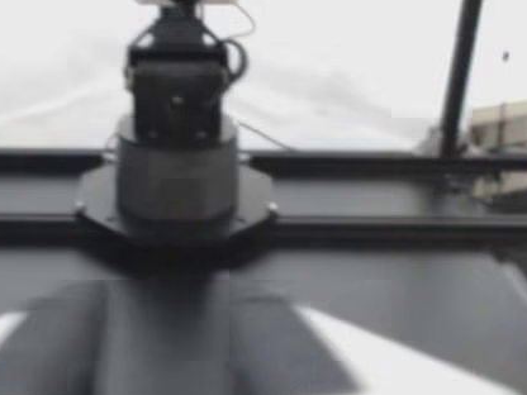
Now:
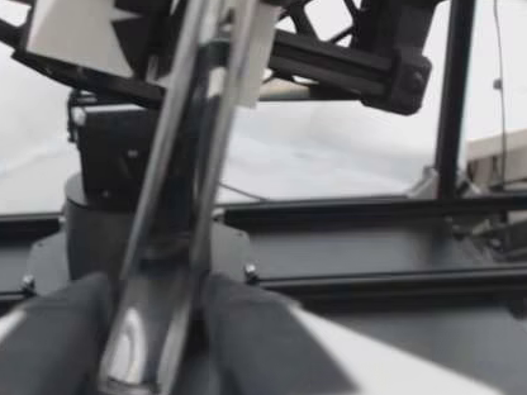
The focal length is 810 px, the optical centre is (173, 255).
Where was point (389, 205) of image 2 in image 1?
[397, 160]
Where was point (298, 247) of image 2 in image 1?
[314, 192]
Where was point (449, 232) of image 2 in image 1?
[447, 186]
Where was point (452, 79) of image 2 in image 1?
[461, 50]
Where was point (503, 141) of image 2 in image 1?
[502, 109]
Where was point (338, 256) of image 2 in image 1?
[349, 201]
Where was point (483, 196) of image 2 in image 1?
[480, 157]
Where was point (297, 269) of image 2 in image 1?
[312, 210]
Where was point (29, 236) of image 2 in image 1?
[76, 168]
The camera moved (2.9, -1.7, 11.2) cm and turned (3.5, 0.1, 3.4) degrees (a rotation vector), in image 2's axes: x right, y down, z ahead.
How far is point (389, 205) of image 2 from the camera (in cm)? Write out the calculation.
In image 1: (397, 160)
Lens distortion: small
With the camera's turn undone = (397, 160) rotated by (-3.5, -0.1, -3.4) degrees = (390, 197)
Disparity in y = 197 - 205 = -8 px, too small to triangulate
Estimated depth ≈ 82.8 cm
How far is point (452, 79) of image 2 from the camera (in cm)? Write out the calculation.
In image 1: (461, 50)
Lens distortion: small
With the camera's turn undone = (461, 50) rotated by (-3.5, -0.1, -3.4) degrees = (444, 86)
Disparity in x = 444 - 452 = -8 px, too small to triangulate
Estimated depth ≈ 76.1 cm
